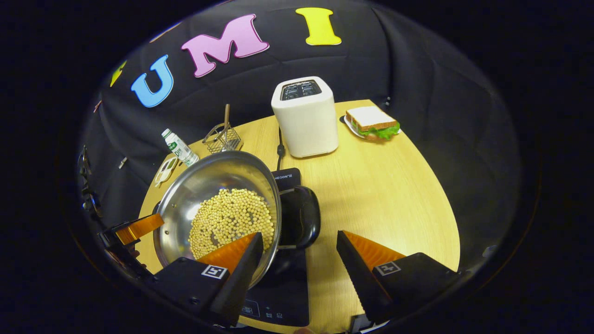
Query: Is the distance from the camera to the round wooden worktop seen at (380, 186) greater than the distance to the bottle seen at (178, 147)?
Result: nope
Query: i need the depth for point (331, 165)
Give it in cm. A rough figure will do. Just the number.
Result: 34
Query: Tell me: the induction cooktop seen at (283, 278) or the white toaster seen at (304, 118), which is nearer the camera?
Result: induction cooktop
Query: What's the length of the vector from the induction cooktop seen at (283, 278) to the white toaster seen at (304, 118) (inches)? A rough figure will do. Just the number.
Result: 13
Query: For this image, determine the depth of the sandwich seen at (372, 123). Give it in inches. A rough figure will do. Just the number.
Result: 13
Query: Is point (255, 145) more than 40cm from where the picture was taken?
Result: yep
